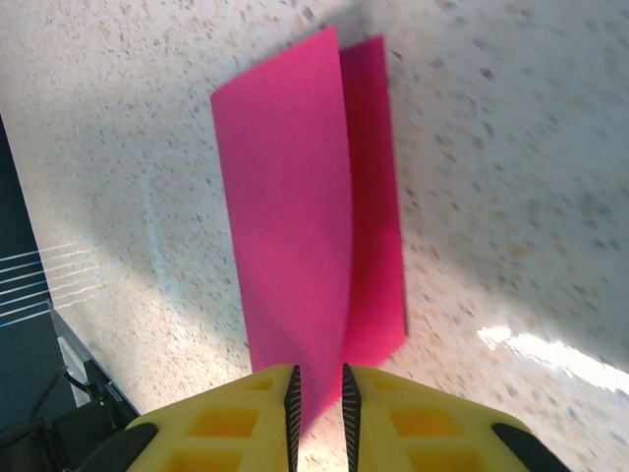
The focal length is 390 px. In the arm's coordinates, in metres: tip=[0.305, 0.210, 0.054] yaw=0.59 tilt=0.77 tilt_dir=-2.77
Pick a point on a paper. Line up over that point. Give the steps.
Paper: pixel (296, 217)
Going straight down, the gripper lands at: (420, 312)
Gap right in the picture ≈ -0.056 m
Gap up in the picture ≈ 0.023 m
Picture right, in the arm's axes = (cos(yaw), sin(yaw)) = (cos(0.59), sin(0.59)) = (0.831, 0.556)
Picture up, in the arm's axes = (-sin(yaw), cos(yaw)) = (-0.556, 0.831)
Move = gap right × picture right + gap up × picture up = -0.056 × (0.831, 0.556) + 0.023 × (-0.556, 0.831) = (-0.059, -0.012) m
Target = tip + move = (0.305, 0.210) + (-0.059, -0.012) = (0.246, 0.198) m
Length of the move = √((-0.059)² + (-0.012)²) = 0.060 m
Lined up to begin with (within 0.02 m)? 0.060 ≥ 0.02, so no
